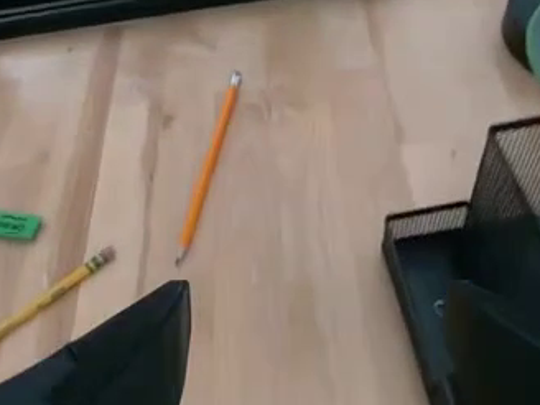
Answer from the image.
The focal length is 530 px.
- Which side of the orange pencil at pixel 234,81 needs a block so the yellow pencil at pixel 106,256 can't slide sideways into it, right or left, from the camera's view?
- Left.
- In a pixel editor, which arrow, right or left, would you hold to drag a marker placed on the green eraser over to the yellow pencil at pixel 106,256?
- Right.
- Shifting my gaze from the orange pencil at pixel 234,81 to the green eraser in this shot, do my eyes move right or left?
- Left.
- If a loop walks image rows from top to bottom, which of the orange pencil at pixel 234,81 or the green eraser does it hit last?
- The green eraser.
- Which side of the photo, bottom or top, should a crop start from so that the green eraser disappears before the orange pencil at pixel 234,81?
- Bottom.
